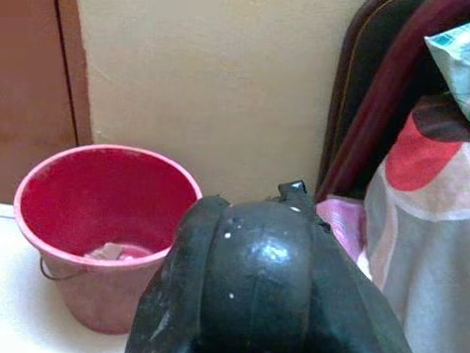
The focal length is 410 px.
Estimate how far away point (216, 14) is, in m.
0.612
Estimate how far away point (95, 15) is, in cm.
63.5
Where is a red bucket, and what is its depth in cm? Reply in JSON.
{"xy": [107, 230], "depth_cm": 85.5}
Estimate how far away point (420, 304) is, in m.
0.417
